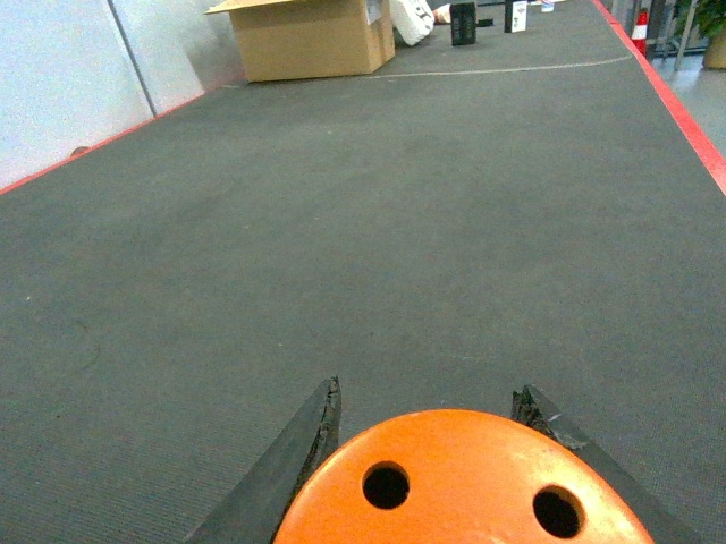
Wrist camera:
> So how far away from us is point (237, 292) in this picture? Tell me briefly.
Close to 520 millimeters.
> So how far away from us is the orange cap at (454, 477) in this picture? Tell me briefly.
Close to 61 millimeters.
> So how far away from us is point (234, 413) in this picture? Tell me briefly.
Close to 373 millimeters.
> So how far away from us is point (467, 35) in this picture? Tell me briefly.
Close to 1581 millimeters.
> So how far away from us is point (579, 70) in this picture? Tell me briefly.
Close to 1121 millimeters.
> So how far away from us is point (675, 209) in this picture? Tell me briefly.
Close to 550 millimeters.
> How far from the camera would you say point (469, 39) is? Tell me briefly.
Maybe 1586 millimeters.
> How far from the camera would you say point (475, 217) is? Tell me briefly.
596 millimeters or so.
